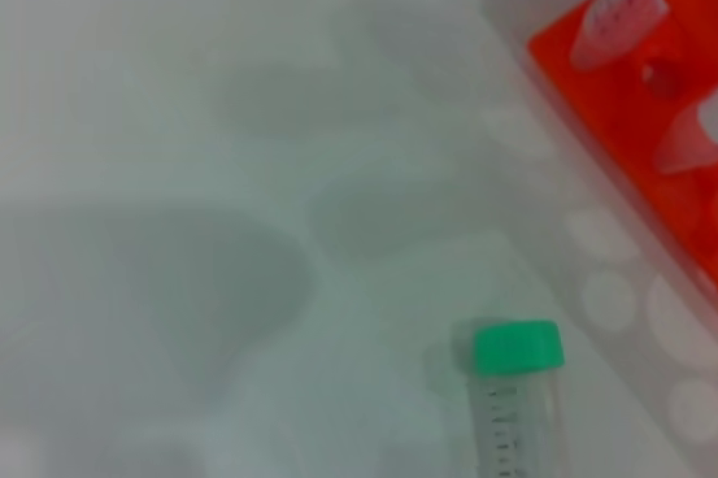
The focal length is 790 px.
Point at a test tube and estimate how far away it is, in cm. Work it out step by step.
Position in the image: (518, 461)
Edge pixels: (478, 456), (556, 455)
Span in the image = sqrt((556 - 478)**2 + (456 - 455)**2) = 78 px
Real span ~ 2.0 cm
Distance = focal length * real span / span in the image = 790 * 2.0 / 78 = 20.3 cm
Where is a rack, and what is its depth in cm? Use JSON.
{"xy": [631, 104], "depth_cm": 21.7}
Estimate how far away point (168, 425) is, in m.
0.176
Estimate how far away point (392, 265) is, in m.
0.198
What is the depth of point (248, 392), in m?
0.182
